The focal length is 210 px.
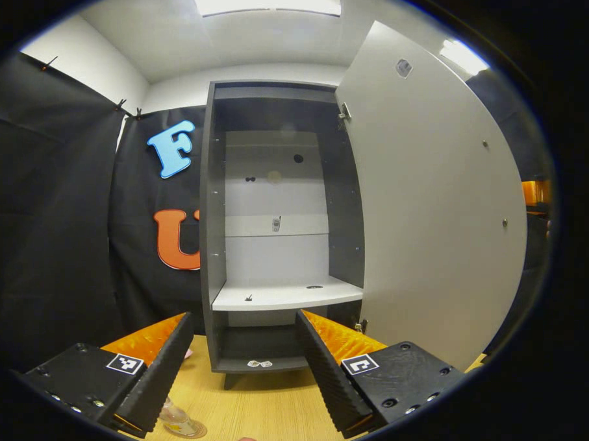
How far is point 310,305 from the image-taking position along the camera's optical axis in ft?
1.193

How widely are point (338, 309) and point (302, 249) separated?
23.3 centimetres

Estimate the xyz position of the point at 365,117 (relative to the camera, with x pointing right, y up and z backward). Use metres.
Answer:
(0.163, 0.241, -0.374)

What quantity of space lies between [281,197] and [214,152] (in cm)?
27.1

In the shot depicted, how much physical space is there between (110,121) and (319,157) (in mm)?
959

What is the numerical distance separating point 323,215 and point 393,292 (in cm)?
38.1

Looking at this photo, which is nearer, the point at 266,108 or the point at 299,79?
the point at 266,108

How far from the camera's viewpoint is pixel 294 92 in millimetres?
444

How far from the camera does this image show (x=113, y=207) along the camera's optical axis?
627 mm

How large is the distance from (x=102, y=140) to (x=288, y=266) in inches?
38.53

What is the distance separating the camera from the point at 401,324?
0.908 ft

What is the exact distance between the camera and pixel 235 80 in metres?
0.412

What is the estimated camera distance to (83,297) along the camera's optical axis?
43.9 centimetres

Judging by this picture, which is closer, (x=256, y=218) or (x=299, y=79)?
(x=256, y=218)

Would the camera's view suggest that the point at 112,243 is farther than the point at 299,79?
No

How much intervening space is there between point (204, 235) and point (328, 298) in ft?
0.890

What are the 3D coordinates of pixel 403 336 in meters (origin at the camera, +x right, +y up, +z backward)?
(0.194, -0.209, -0.260)

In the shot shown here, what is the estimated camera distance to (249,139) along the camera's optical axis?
634 millimetres

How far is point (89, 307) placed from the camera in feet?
1.495

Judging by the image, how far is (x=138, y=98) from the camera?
3.305ft

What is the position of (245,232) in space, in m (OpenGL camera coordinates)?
(-0.145, -0.041, -0.599)
